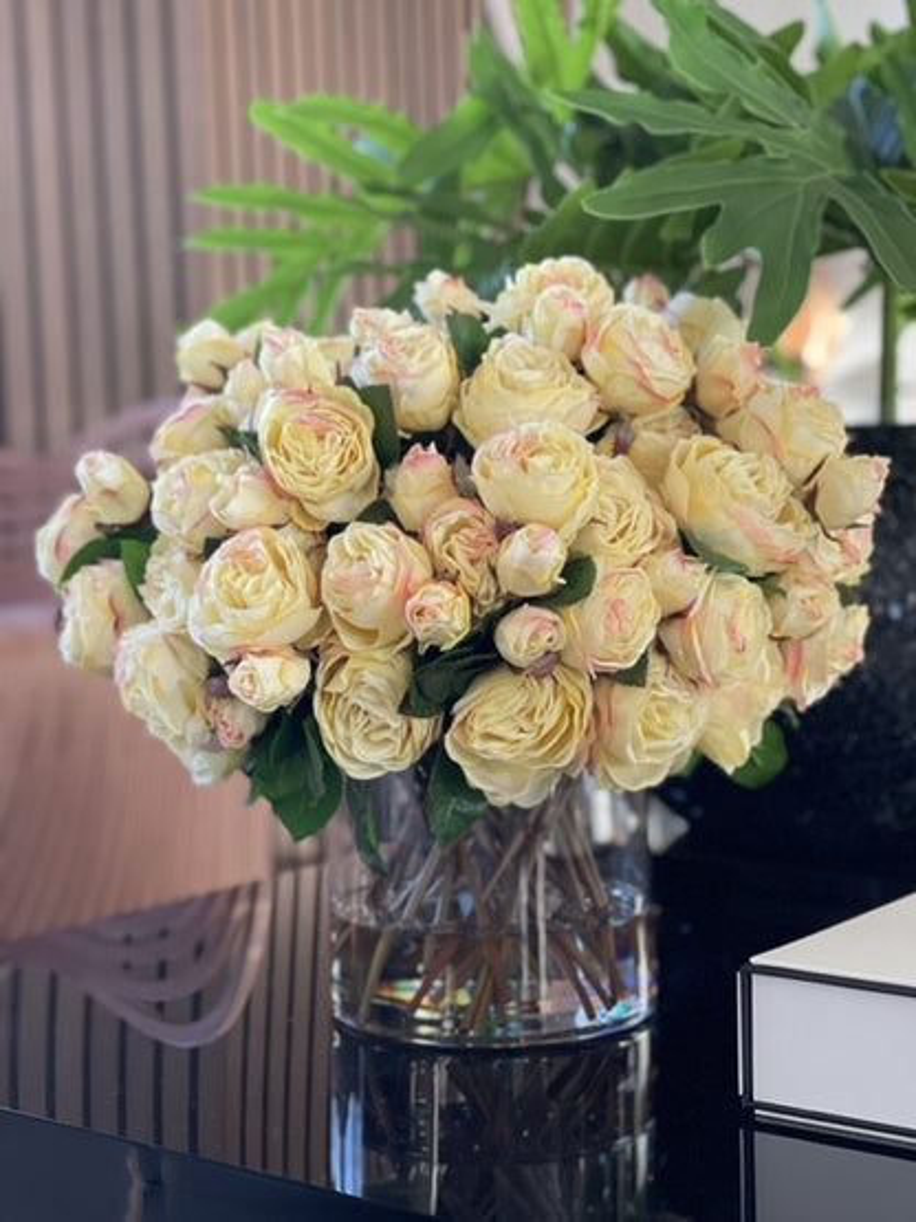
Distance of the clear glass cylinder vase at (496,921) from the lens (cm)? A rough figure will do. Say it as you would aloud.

one hundred seventy-five centimetres

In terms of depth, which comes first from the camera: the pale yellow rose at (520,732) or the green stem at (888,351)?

the pale yellow rose

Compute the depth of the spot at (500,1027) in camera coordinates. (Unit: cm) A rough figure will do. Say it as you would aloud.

one hundred seventy-five centimetres

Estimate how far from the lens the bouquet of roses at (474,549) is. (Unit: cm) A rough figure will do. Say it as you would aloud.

one hundred sixty centimetres

